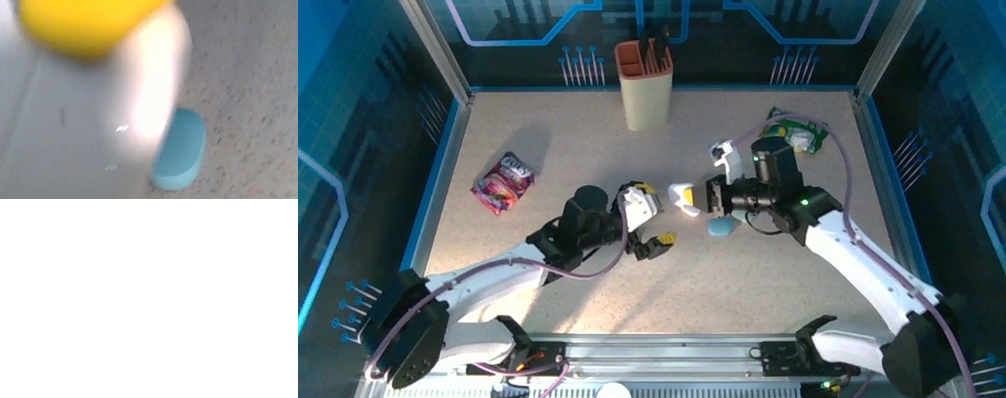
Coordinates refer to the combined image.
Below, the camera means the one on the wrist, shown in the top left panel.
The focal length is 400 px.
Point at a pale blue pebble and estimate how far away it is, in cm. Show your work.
Pixel: (178, 152)
Opposite edges: (166, 190), (198, 113)
Span in the image = sqrt((198 - 166)^2 + (190 - 113)^2) = 83 px
True span: about 5.9 cm
Depth = focal length * true span / span in the image = 400 * 5.9 / 83 = 28.4 cm
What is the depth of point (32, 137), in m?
0.076
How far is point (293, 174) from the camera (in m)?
0.265
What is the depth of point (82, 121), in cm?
7.7
